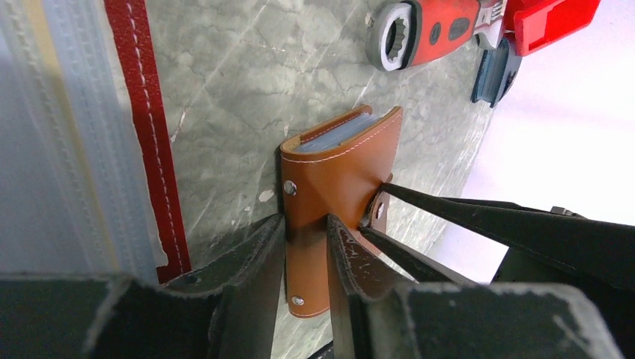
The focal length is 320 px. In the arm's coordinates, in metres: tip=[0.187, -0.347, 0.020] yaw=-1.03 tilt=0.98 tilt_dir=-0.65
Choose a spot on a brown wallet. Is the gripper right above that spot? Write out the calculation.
Brown wallet: pixel (334, 177)
Where the gripper would land: (303, 219)
Gap right in the image ≈ 0.008 m
Gap up in the image ≈ 0.022 m
Image right, in the arm's axes = (cos(yaw), sin(yaw)) = (cos(-1.03), sin(-1.03)) = (0.515, -0.857)
Image up, in the arm's axes = (-sin(yaw), cos(yaw)) = (0.857, 0.515)
Move = gap right × image right + gap up × image up = 0.008 × (0.515, -0.857) + 0.022 × (0.857, 0.515) = (0.023, 0.004) m
Goal = tip + move = (0.187, -0.347) + (0.023, 0.004) = (0.210, -0.343) m
Distance to move = √(0.023² + 0.004²) = 0.023 m
Lined up (within 0.02 m)? 0.023 ≥ 0.02, so no
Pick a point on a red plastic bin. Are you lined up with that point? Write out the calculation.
Red plastic bin: pixel (543, 20)
Where the gripper would land: (303, 219)
Gap right in the image ≈ 0.306 m
Gap up in the image ≈ 0.061 m
Image right, in the arm's axes = (cos(yaw), sin(yaw)) = (cos(-1.03), sin(-1.03)) = (0.515, -0.857)
Image up, in the arm's axes = (-sin(yaw), cos(yaw)) = (0.857, 0.515)
Move = gap right × image right + gap up × image up = 0.306 × (0.515, -0.857) + 0.061 × (0.857, 0.515) = (0.210, -0.231) m
Goal = tip + move = (0.187, -0.347) + (0.210, -0.231) = (0.397, -0.578) m
Distance to move = √(0.210² + (-0.231)²) = 0.312 m
Lined up (within 0.02 m)? 0.312 ≥ 0.02, so no
